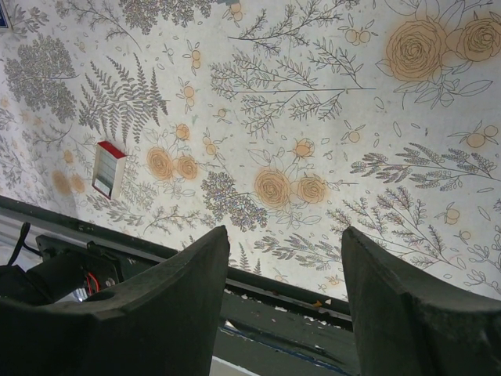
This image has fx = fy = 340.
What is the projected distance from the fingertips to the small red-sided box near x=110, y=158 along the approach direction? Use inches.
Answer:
8.4 inches.
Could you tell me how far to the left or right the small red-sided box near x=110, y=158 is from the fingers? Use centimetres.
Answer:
Left: 21.4 centimetres.
